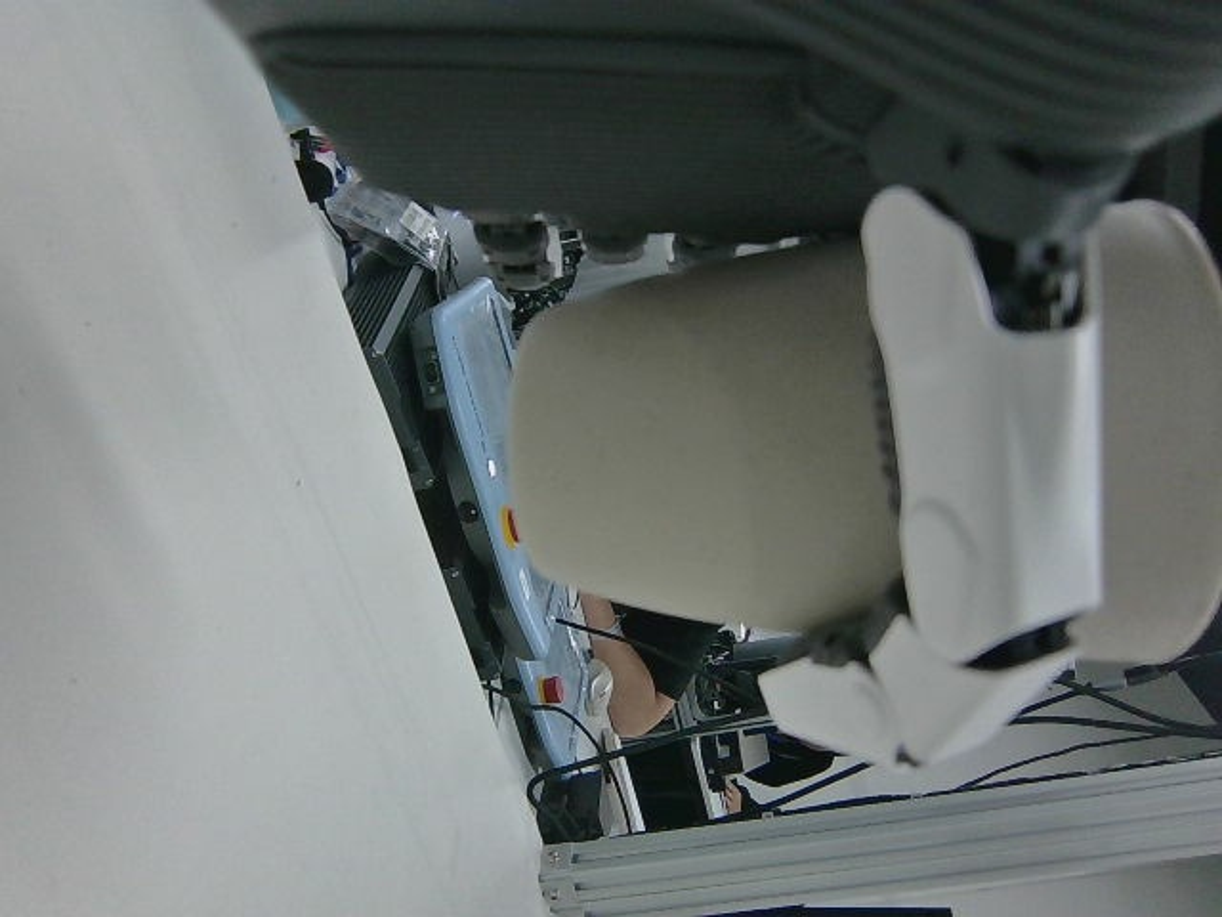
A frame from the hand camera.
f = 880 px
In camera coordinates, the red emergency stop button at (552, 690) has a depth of 37.0 inches.
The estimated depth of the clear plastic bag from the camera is 28.2 inches.
